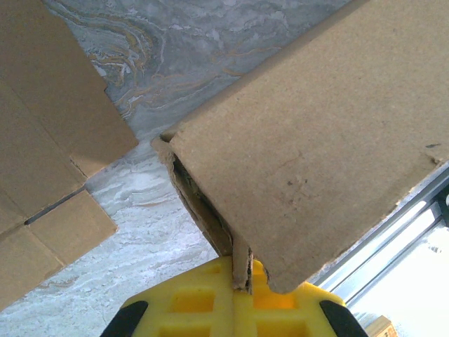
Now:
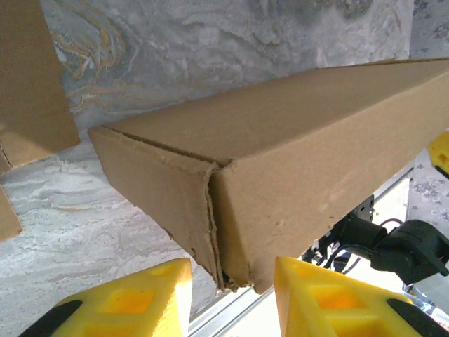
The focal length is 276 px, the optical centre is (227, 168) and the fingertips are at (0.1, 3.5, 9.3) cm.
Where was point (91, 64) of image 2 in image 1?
[127, 69]
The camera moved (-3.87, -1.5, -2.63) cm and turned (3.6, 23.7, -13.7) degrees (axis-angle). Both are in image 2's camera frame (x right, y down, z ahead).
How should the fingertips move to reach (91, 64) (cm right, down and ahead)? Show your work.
Match in image 1: (127, 69)
Lens distortion: small
With the camera's turn undone = (127, 69) rotated by (-3.6, -23.7, 13.7) degrees = (6, 24)
Shift in x = 6 - 91 = -85 px
Pixels from centre = 6 - 227 = -221 px
Depth = (focal length · move right - pixels from centre · move ahead) / shift = (276 · (-3.87) - (-221) · (-2.63)) / (-85) = (-1068.12 - 581.23) / (-85) = -1649.35 / (-85) = 19.4 cm
Right of the camera ≈ -9.7 cm
Down from the camera ≈ -7.4 cm
Offset = (right, down, depth) - fingertips = (-9.7, -7.4, 19.4) - (0.1, 3.5, 9.3) = (-9.8, -10.9, 10.1) cm
If I closed now, would that point be between the fingertips? no
